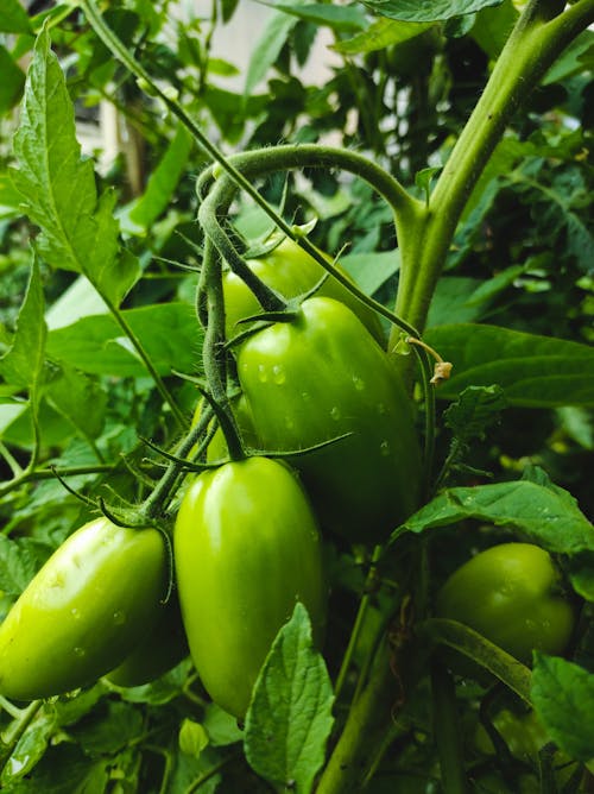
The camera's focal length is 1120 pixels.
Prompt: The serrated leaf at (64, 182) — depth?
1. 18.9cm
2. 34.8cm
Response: 2. 34.8cm

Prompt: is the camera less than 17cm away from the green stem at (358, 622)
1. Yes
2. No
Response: 2. No

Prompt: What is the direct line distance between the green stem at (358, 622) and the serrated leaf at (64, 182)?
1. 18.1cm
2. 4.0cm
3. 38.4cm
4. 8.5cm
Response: 1. 18.1cm

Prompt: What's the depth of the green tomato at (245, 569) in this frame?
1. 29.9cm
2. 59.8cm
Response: 1. 29.9cm

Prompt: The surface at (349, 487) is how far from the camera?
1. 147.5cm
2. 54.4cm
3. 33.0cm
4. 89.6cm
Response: 3. 33.0cm

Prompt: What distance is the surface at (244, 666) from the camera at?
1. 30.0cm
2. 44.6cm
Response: 1. 30.0cm

